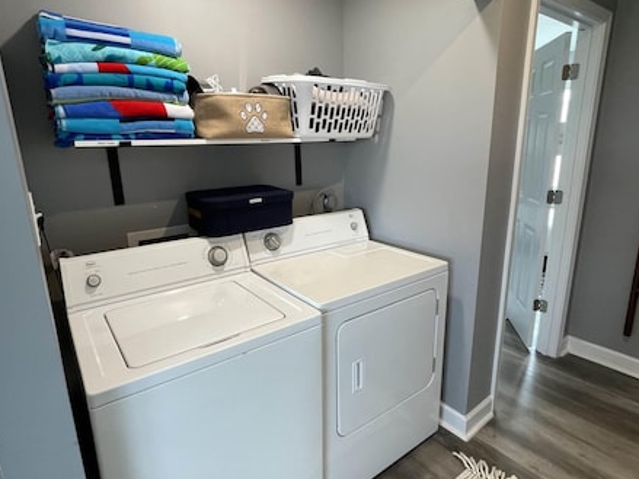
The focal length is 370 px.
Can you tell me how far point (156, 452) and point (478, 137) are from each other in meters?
1.55

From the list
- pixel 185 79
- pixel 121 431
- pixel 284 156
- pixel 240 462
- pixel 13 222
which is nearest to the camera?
pixel 13 222

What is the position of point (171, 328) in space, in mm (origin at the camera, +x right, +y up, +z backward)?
(-468, -276, -1176)

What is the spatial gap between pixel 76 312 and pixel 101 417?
526mm

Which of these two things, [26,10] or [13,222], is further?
[26,10]

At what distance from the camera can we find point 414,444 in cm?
180

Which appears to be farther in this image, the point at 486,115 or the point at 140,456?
the point at 486,115

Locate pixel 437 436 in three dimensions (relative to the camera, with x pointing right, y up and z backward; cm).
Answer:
(59, -98, -190)

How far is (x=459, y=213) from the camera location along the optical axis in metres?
1.67

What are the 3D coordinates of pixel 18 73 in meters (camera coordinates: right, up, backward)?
(-1.07, 0.59, -1.29)

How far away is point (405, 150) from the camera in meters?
1.84

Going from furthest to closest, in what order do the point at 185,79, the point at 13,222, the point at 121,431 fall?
the point at 185,79, the point at 121,431, the point at 13,222

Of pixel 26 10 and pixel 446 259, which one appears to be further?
pixel 446 259

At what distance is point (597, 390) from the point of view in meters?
2.19

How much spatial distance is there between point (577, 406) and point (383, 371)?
4.37 feet

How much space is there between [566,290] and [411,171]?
1.41 m

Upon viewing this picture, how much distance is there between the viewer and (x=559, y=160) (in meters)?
2.25

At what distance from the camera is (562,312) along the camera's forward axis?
242 centimetres

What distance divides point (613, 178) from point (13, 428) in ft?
9.26

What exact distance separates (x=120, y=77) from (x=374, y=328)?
124 centimetres

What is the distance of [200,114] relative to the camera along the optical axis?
4.55 ft

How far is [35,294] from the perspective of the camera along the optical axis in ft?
2.30

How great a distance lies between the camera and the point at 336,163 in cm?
221
